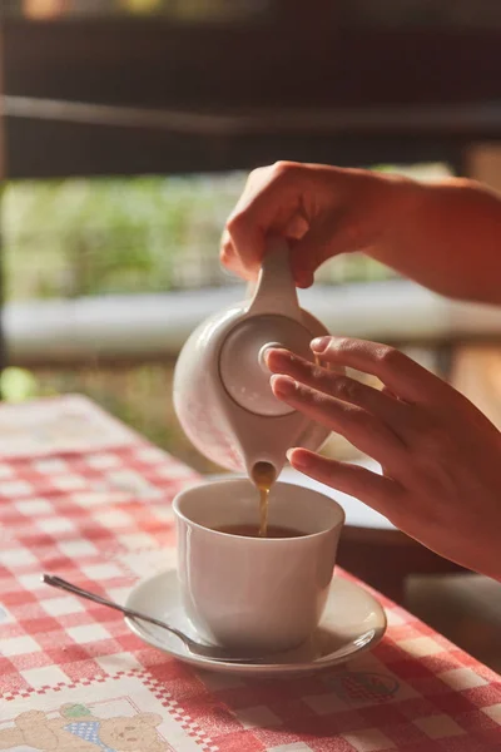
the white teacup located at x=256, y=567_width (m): 0.093
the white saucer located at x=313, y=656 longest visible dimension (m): 0.142
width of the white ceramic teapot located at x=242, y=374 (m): 0.091
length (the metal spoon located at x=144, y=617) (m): 0.128
